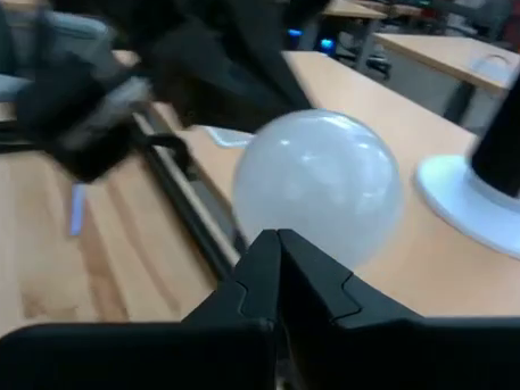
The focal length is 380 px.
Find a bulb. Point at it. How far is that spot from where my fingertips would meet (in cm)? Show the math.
Where the fingertips would meet: pixel (287, 247), depth ≈ 10.9 cm
Bulb: pixel (318, 189), depth ≈ 12.8 cm
Ahead = object depth - fingertip depth = 12.8 - 10.9 = 1.9 cm
Right of the fingertips ≈ 1.2 cm
Down from the fingertips ≈ -1.7 cm
Straight-line distance = √(ahead² + right² + down²) = √(1.9² + 1.2² + (-1.7)²) = 2.8 cm
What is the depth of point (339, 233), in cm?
12.9
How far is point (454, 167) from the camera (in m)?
0.71
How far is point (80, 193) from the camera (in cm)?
51.0
